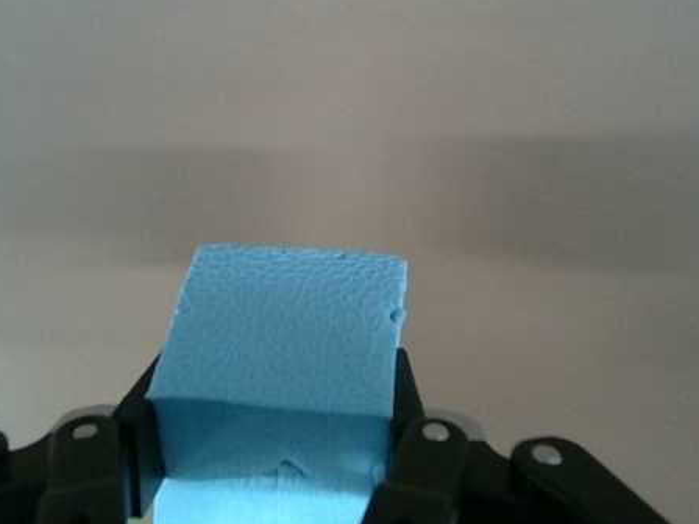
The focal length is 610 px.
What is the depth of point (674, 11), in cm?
25.1
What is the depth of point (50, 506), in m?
0.09
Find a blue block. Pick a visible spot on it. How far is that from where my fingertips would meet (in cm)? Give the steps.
Where the fingertips would meet: at (282, 402), depth ≈ 16.4 cm
Blue block: at (272, 392), depth ≈ 12.4 cm
Forward = object depth − fingertip depth = 12.4 − 16.4 = -4.0 cm
Right of the fingertips ≈ 0.1 cm
Down from the fingertips ≈ -1.7 cm
Straight-line distance = √(forward² + right² + down²) = √((-4.0)² + 0.1² + (-1.7)²) = 4.3 cm
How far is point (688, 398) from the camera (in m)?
0.33
